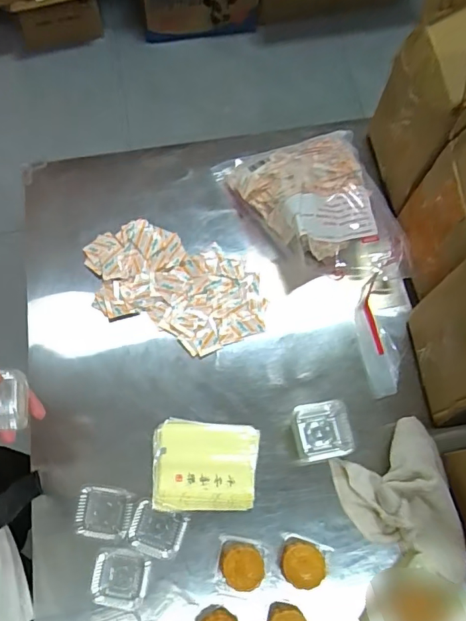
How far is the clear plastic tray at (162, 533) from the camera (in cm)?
58.1
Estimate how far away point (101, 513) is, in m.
0.586
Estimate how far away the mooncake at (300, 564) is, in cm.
55.9
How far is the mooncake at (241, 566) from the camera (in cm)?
56.0
